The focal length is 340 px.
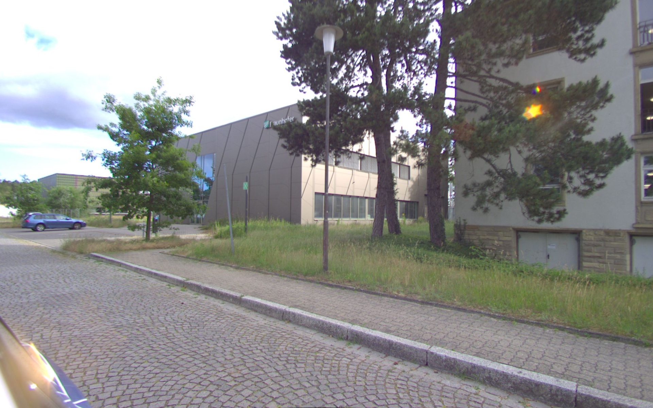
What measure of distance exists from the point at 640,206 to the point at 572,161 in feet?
19.6

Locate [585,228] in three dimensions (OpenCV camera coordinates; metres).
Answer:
(11.39, 1.08, 14.63)

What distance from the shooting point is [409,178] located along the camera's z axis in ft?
131

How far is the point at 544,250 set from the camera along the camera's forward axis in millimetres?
15933

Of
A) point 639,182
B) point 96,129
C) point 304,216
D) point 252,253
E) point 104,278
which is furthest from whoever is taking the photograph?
point 304,216

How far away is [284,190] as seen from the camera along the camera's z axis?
2763 centimetres

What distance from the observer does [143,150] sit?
13536mm

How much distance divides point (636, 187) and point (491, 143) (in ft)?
30.7

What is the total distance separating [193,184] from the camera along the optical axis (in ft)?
51.5

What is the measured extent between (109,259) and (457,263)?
1052 cm

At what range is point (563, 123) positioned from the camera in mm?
10782

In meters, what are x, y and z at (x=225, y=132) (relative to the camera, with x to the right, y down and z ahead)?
(-9.49, -6.80, 33.66)

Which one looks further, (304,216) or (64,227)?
(64,227)

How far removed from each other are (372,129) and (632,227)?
11821mm

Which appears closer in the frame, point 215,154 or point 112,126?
point 112,126

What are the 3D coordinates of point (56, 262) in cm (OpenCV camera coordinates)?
(-826, 182, 1057)

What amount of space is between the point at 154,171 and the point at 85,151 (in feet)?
8.75

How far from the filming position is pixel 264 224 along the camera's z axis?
2293 centimetres

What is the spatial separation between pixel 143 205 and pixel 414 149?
13.6 metres

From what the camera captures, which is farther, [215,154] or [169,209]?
[215,154]

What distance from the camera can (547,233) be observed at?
15.9 meters

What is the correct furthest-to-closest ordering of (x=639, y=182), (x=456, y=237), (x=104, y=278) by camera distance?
(x=456, y=237) > (x=639, y=182) > (x=104, y=278)

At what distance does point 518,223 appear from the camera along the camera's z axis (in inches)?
644
